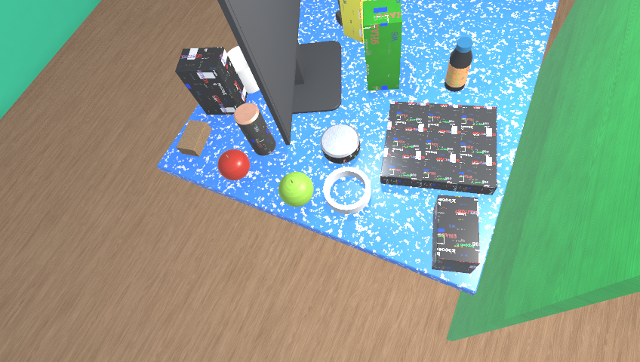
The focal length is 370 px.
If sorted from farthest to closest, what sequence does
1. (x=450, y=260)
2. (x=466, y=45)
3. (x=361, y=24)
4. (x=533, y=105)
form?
1. (x=533, y=105)
2. (x=361, y=24)
3. (x=466, y=45)
4. (x=450, y=260)

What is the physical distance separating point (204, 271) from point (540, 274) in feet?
4.512

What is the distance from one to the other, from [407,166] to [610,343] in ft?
3.777

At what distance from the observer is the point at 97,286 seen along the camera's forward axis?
1670 mm

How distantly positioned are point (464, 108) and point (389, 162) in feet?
0.655

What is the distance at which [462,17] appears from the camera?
3.023 ft

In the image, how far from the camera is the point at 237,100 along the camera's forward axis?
0.867m

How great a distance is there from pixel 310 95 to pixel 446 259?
19.48 inches

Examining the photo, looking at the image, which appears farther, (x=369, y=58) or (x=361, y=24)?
(x=361, y=24)

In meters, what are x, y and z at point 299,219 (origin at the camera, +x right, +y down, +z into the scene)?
(-0.043, 0.079, 0.756)

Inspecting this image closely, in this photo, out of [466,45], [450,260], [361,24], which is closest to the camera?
[450,260]

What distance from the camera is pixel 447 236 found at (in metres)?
0.614

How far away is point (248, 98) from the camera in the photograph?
3.022 feet

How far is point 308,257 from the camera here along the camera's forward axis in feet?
5.143

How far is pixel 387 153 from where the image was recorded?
74.7cm

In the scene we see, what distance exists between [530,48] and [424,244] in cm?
54.0

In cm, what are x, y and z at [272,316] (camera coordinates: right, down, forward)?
(-19.5, 55.1, 148.6)

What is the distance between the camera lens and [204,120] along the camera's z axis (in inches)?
35.97

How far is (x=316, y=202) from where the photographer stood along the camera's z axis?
2.513ft

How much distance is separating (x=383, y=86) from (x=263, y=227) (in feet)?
3.298

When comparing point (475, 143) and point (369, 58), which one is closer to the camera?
point (475, 143)

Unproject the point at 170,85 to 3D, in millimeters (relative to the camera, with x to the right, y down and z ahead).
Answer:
(-879, -563, 2153)

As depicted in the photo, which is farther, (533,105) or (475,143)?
(533,105)
